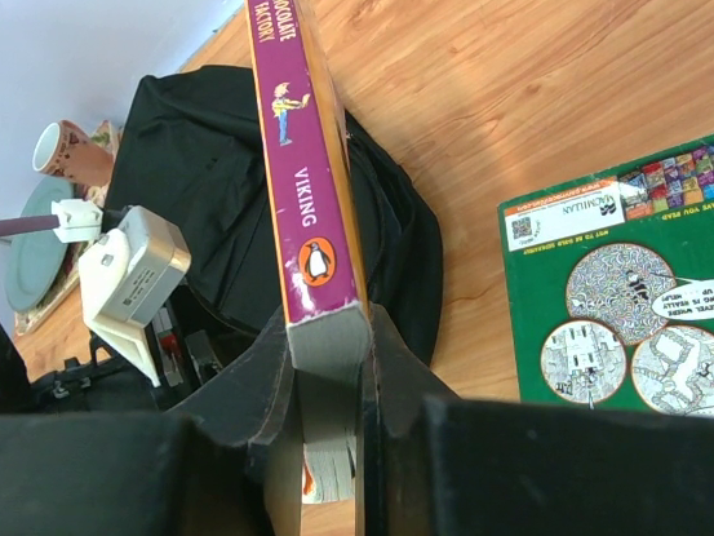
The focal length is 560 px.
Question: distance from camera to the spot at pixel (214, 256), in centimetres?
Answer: 48.0 centimetres

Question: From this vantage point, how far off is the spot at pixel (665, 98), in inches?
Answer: 13.1 inches

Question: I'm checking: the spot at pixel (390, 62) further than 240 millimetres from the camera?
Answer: yep

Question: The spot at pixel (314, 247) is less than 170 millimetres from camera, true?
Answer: yep

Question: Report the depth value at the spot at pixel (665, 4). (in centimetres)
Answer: 34.4 centimetres

